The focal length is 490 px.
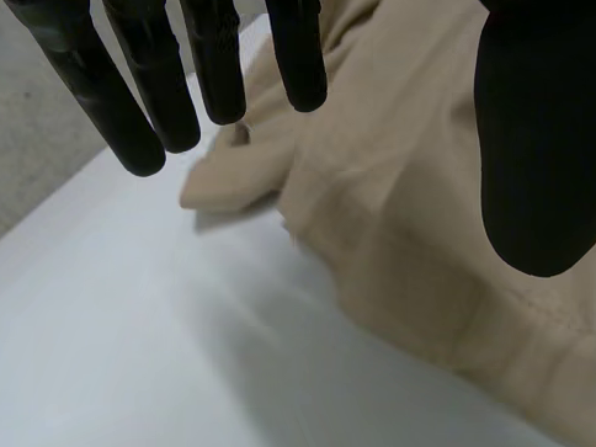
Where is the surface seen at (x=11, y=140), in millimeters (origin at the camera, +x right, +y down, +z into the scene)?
(-333, -96, 559)

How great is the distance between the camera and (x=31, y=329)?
0.364 m

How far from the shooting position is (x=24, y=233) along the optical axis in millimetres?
546

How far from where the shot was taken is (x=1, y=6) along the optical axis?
0.518m

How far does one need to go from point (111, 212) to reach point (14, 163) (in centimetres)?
20.2

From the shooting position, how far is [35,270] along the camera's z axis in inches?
17.77

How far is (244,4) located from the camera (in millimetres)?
654

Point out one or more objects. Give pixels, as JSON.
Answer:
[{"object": "tan cloth", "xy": [430, 218]}]

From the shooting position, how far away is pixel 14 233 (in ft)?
1.853

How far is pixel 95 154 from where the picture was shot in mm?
608

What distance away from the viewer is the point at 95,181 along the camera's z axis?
0.546 meters

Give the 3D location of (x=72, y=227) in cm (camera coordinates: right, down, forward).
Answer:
(-22.8, 0.4, 48.4)
